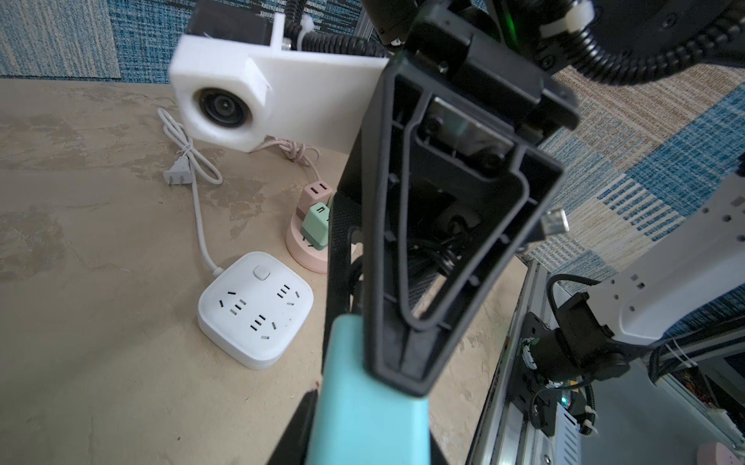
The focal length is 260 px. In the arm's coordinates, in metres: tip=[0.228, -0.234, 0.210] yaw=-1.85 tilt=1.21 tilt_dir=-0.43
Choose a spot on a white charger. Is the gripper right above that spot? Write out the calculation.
White charger: pixel (257, 301)
Spot straight below the gripper: (355, 375)
Error right in the image: about -0.036 m
Error up in the image: about 0.101 m
Image right, in the arm's axes = (cos(yaw), sin(yaw)) = (cos(-1.85), sin(-1.85)) = (-0.276, -0.961)
Image up, in the arm's axes = (-sin(yaw), cos(yaw)) = (0.961, -0.276)
Move = error right * image right + error up * image up = -0.036 * (-0.276, -0.961) + 0.101 * (0.961, -0.276) = (0.107, 0.007) m
Target = tip + move = (0.228, -0.234) + (0.107, 0.007) = (0.335, -0.227) m
Length of the move = sqrt(0.107^2 + 0.007^2) = 0.107 m
Lined up (within 0.02 m)? 0.107 >= 0.02, so no
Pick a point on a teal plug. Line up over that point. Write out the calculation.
Teal plug: pixel (314, 228)
Spot straight below the gripper: (355, 375)
Error right in the image: about 0.010 m, ignoring height (the point only appears left of the landing spot because of the viewpoint)
Error up in the image: about 0.194 m
Image right, in the arm's axes = (cos(yaw), sin(yaw)) = (cos(-1.85), sin(-1.85)) = (-0.276, -0.961)
Image up, in the arm's axes = (-sin(yaw), cos(yaw)) = (0.961, -0.276)
Move = error right * image right + error up * image up = 0.010 * (-0.276, -0.961) + 0.194 * (0.961, -0.276) = (0.184, -0.063) m
Target = tip + move = (0.228, -0.234) + (0.184, -0.063) = (0.412, -0.297) m
Length of the move = sqrt(0.184^2 + (-0.063)^2) = 0.194 m
Lined up to begin with (within 0.02 m)? 0.194 >= 0.02, so no
